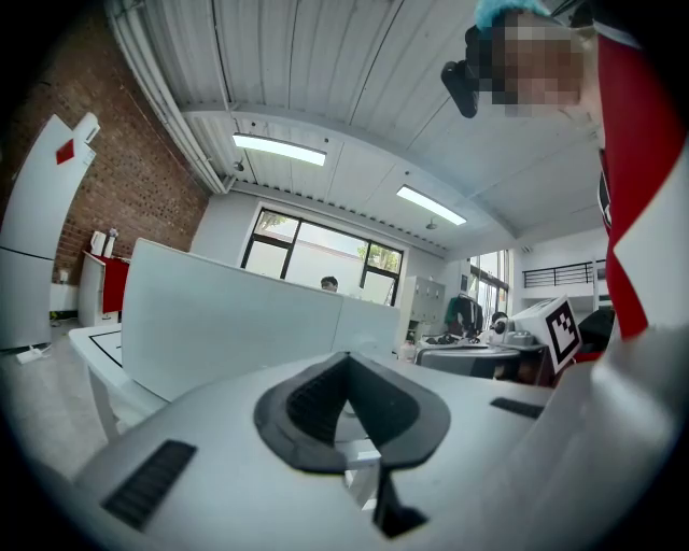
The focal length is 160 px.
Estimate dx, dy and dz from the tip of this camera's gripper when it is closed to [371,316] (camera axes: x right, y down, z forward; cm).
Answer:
(3.3, 0.9, 12.9)

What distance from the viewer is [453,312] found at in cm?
367.1

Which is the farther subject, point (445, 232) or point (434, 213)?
point (445, 232)

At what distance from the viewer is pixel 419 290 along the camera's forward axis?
123.61 inches

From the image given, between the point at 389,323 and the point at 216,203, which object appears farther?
the point at 216,203

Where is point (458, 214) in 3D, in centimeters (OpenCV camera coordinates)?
(160.5, -86.8, 194.8)

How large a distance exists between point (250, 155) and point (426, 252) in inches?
167.33

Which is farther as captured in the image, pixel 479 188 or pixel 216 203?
pixel 216 203

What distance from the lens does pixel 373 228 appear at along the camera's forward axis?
11.177ft

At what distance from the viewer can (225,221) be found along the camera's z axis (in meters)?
2.688

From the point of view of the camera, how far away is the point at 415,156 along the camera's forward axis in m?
1.579

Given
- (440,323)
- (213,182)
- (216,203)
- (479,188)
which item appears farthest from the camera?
(440,323)

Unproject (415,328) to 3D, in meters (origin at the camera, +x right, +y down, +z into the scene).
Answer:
(1.460, 1.105, 3.131)

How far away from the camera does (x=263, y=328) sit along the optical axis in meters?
0.224

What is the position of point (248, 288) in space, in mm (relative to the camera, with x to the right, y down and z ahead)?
(-146, 20, 224)

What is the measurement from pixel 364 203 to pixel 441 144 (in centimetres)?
172.6

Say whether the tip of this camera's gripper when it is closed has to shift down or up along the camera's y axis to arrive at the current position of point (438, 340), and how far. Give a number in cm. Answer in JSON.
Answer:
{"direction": "down", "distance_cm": 45.0}

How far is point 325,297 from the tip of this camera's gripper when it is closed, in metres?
0.133

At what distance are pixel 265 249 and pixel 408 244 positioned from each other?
3.242m

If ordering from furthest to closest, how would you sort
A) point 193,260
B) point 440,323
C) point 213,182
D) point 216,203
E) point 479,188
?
point 440,323, point 216,203, point 213,182, point 479,188, point 193,260

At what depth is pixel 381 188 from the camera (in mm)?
2400

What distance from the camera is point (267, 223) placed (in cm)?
317.0

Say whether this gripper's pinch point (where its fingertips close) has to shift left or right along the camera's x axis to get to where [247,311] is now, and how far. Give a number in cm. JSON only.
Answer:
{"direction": "left", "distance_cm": 15.7}

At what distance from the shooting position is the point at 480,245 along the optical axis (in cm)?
291.5

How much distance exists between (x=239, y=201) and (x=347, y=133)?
2.573 m

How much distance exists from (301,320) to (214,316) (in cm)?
14.4

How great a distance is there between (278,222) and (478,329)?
18.431ft
